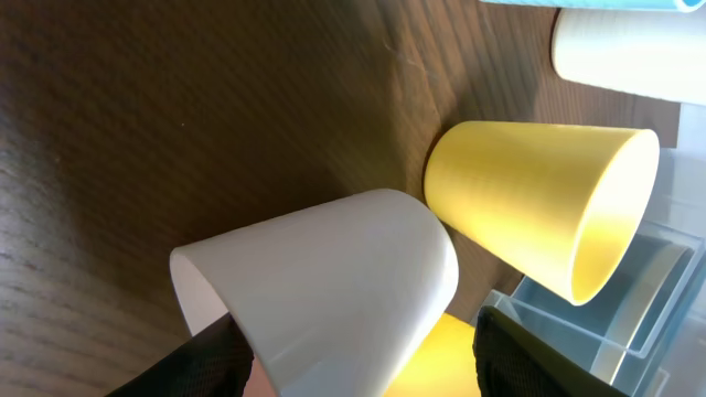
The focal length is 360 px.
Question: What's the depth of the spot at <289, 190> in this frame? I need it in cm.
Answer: Roughly 14.5cm.

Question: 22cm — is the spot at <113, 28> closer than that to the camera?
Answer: yes

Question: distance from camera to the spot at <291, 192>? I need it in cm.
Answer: It's roughly 14.6cm from the lens.

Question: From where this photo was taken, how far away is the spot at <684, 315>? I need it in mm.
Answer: Depth: 214mm.

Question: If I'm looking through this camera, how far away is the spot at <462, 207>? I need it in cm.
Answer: Its depth is about 17.1cm.

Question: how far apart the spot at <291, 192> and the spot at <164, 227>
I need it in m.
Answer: Roughly 0.048m in a straight line.

